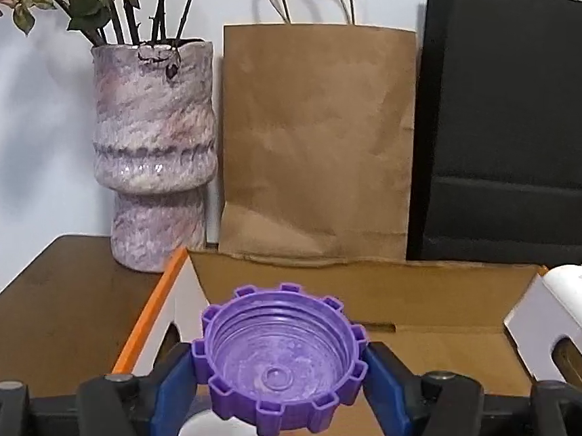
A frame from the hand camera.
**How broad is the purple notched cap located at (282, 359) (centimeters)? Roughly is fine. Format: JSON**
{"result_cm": 5}

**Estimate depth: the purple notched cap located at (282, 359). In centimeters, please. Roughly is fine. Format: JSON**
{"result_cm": 15}

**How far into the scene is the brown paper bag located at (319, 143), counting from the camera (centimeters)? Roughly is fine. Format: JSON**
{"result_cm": 51}

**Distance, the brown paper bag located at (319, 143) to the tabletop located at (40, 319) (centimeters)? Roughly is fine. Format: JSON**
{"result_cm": 33}

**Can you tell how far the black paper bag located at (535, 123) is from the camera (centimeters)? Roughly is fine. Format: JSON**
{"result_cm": 45}

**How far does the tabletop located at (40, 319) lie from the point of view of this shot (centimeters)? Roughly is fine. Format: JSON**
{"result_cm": 43}

